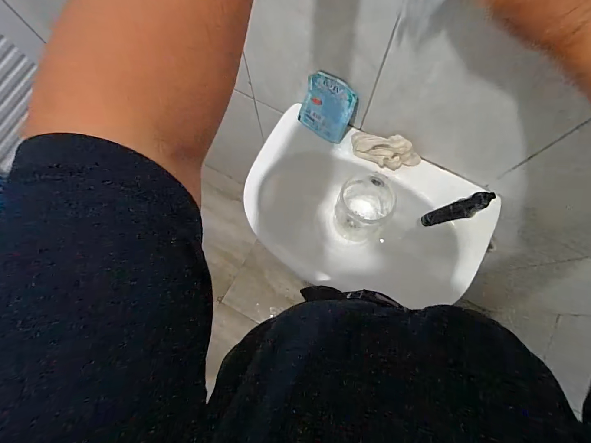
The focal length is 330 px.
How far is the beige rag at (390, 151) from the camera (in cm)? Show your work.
Endpoints: (352, 150), (420, 157)
Real span: about 12.2 cm
Apparent span = sqrt((420 - 352)^2 + (157 - 150)^2) = 68 px
Depth = focal length * real span / apparent span = 330 * 12.2 / 68 = 59.2 cm
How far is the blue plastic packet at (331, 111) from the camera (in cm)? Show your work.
Endpoints: (339, 78), (314, 132)
Real span: about 10.7 cm
Apparent span = sqrt((339 - 314)^2 + (132 - 78)^2) = 60 px
Depth = focal length * real span / apparent span = 330 * 10.7 / 60 = 58.8 cm
